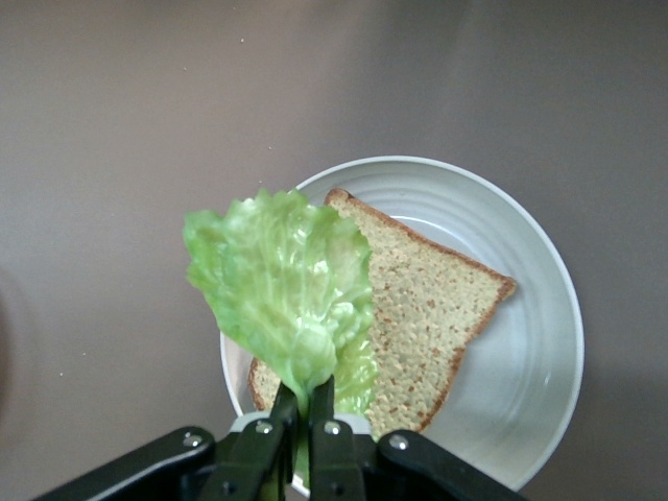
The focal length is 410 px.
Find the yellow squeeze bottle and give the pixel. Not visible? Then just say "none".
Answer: none
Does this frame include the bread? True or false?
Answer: True.
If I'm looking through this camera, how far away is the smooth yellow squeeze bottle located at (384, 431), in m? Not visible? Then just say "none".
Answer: none
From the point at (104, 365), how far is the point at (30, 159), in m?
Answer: Best guess: 0.206 meters.
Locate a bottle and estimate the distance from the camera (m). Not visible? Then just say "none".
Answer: none
